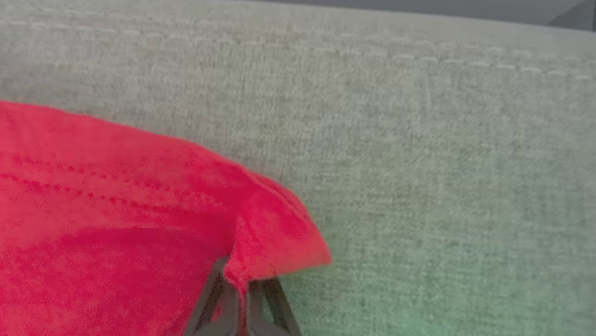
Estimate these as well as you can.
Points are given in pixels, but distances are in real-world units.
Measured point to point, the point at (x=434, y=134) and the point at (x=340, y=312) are 0.06 m apart.
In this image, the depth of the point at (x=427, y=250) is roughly 0.12 m.
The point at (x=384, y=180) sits 0.12 m from the camera.
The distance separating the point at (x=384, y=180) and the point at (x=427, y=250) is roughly 0.02 m.
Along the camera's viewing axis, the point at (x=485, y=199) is 0.12 m out.
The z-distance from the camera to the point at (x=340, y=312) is 0.11 m.
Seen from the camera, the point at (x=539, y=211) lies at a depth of 0.12 m.
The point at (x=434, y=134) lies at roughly 0.12 m from the camera.
